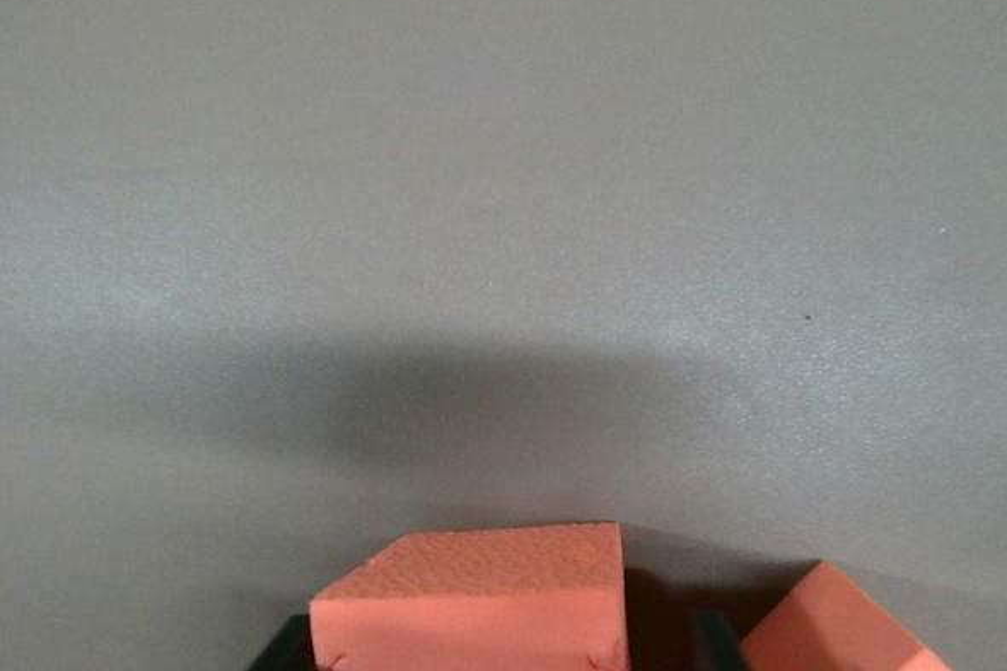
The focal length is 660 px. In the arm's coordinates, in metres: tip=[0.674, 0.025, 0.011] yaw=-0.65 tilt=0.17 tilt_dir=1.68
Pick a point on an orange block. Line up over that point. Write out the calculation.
Orange block: at (470, 649)
Spot straight below the gripper: (506, 627)
Offset right in the image ≈ 0.000 m
Offset up in the image ≈ 0.011 m (measured in the arm's xy plane; from this camera angle, the point appears below the landing spot)
Image right, in the arm's axes = (cos(yaw), sin(yaw)) = (cos(-0.65), sin(-0.65)) = (0.796, -0.605)
Image up, in the arm's axes = (-sin(yaw), cos(yaw)) = (0.605, 0.796)
Move = offset right * image right + offset up * image up = 0.000 * (0.796, -0.605) + 0.011 * (0.605, 0.796) = (0.007, 0.009) m
New position = tip + move = (0.674, 0.025) + (0.007, 0.009) = (0.681, 0.034) m
Distance to move = sqrt(0.007^2 + 0.009^2) = 0.011 m
Lined up already (within 0.02 m)? 0.011 < 0.02, so yes
